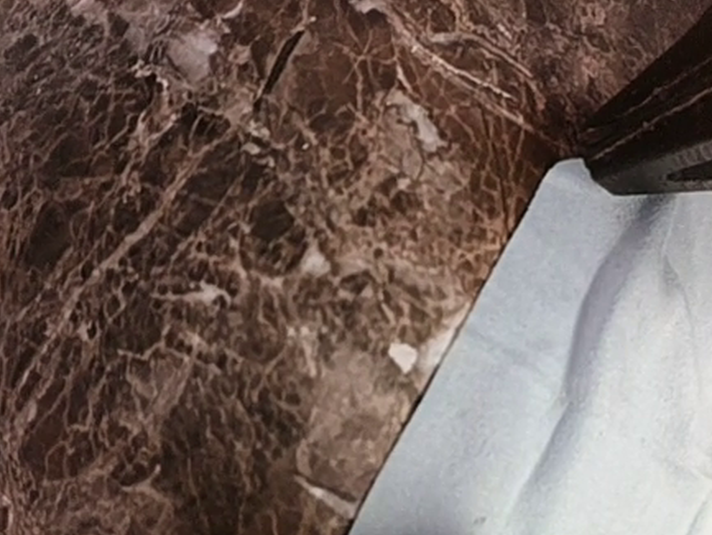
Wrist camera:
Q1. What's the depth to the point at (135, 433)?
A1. 9.6 cm.

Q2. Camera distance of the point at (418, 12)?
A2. 12.2 cm.

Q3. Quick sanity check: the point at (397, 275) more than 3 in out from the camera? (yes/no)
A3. Yes.

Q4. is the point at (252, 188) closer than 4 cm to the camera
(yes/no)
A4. No.

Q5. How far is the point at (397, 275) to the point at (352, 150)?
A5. 2.7 cm.

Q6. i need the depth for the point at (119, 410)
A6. 9.6 cm.

